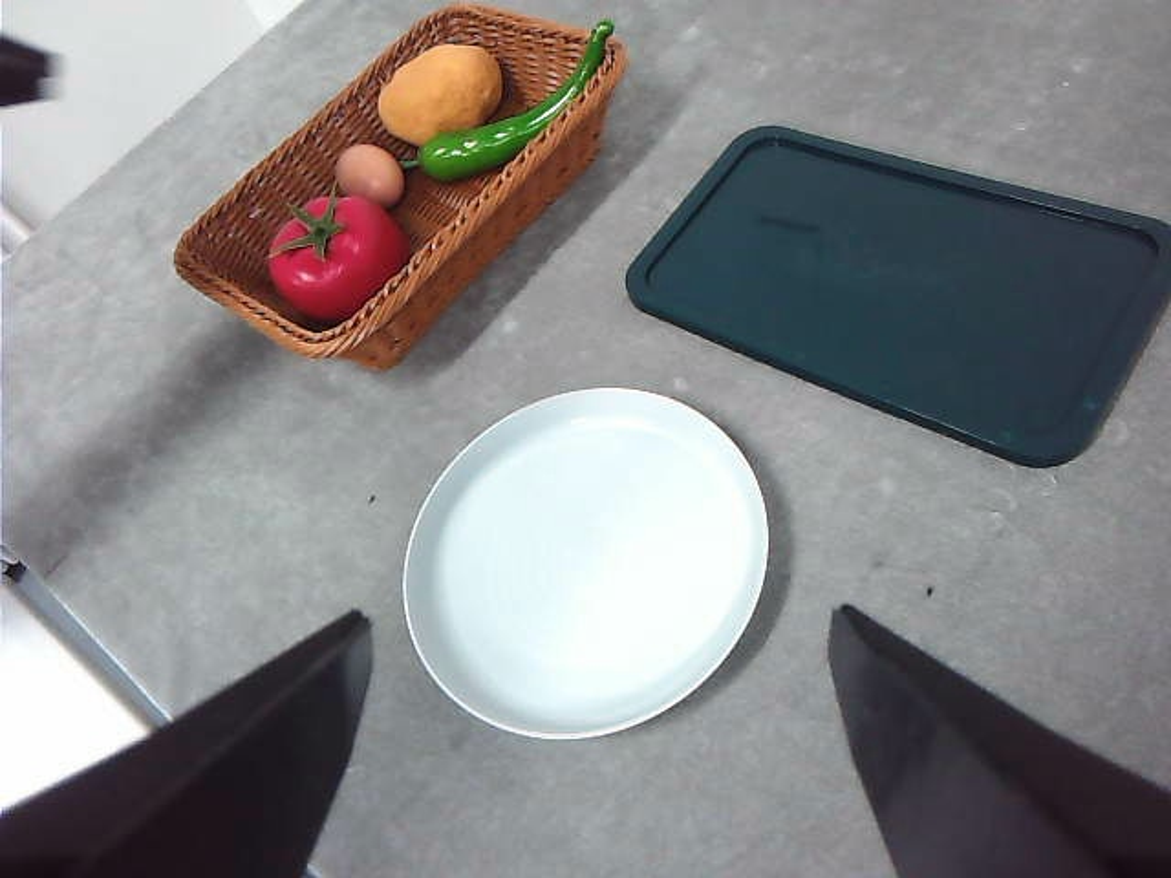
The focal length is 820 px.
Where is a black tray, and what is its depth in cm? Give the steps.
Location: (981, 310)
Edges: (696, 188), (1134, 360)
Size in the image = √((1134 - 696)² + (360 - 188)²) = 471 px
True size ≈ 26.5 cm
Distance = focal length · true size / size in the image = 820 · 26.5 / 471 = 46.1 cm
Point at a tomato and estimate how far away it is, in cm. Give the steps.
Location: (335, 255)
Edges: (286, 299), (378, 207)
Size in the image = √((378 - 286)² + (299 - 207)²) = 130 px
True size ≈ 8.3 cm
Distance = focal length · true size / size in the image = 820 · 8.3 / 130 = 52.4 cm
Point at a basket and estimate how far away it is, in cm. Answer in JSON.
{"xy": [461, 224], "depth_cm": 49.5}
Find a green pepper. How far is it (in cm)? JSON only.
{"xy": [452, 154], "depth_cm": 56.9}
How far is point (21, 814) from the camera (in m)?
0.07
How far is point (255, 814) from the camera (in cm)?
9.0
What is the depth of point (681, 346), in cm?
47.8
